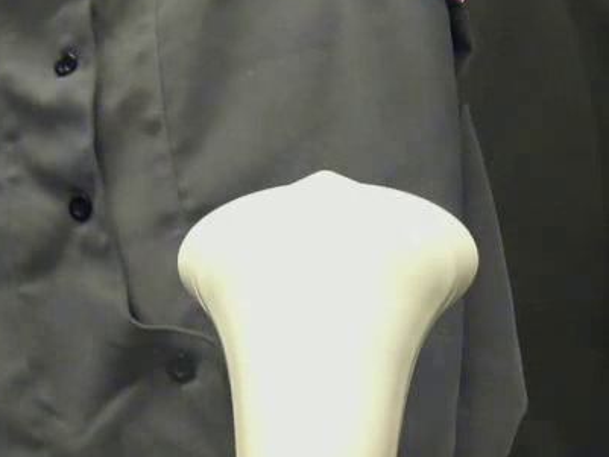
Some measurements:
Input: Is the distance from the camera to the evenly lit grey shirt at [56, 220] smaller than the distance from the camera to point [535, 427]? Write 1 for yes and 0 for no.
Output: 1
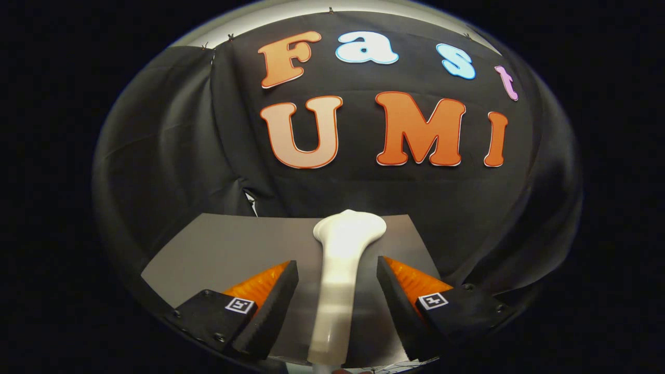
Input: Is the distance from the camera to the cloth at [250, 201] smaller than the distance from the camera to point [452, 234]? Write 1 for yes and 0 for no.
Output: 0
